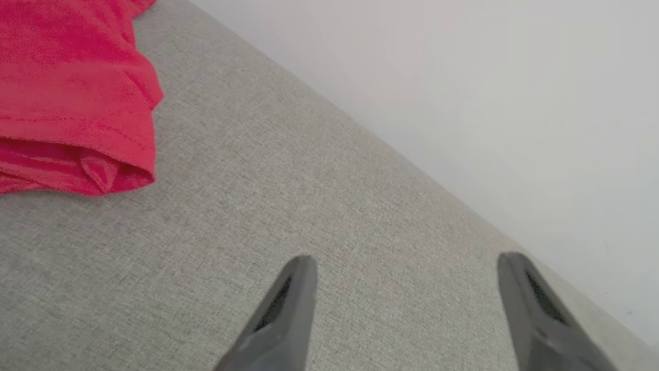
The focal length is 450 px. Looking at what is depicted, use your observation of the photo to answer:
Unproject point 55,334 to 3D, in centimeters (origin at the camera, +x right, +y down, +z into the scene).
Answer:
(-10.4, 5.8, 19.0)

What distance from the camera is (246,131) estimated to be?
0.33 metres

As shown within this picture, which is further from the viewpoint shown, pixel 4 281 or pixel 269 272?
pixel 269 272

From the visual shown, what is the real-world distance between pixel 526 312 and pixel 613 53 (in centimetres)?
53.8

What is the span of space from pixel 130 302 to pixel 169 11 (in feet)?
0.91

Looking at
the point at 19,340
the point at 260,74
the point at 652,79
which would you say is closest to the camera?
the point at 19,340

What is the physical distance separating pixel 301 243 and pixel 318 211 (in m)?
0.04

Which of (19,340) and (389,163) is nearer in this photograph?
(19,340)

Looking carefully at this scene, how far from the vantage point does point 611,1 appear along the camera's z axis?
46.1 cm

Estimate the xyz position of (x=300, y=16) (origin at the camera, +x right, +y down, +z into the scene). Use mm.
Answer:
(-33, -199, 554)

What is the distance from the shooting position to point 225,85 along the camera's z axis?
1.189ft

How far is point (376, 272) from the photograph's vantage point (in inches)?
11.57

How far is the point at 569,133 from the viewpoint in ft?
1.81

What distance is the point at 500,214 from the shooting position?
64.3cm

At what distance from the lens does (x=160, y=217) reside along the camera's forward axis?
0.809 feet

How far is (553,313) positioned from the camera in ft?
0.25

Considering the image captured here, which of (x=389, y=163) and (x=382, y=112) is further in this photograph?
(x=382, y=112)

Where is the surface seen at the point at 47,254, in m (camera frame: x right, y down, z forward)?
(-0.116, 0.029, 0.208)

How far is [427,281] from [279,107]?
18.3 centimetres

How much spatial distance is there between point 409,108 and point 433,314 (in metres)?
0.35

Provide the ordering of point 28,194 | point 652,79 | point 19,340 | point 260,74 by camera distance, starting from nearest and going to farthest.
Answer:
1. point 19,340
2. point 28,194
3. point 260,74
4. point 652,79

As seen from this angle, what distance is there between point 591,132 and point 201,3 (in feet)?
1.67

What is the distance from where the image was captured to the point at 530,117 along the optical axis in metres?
0.55
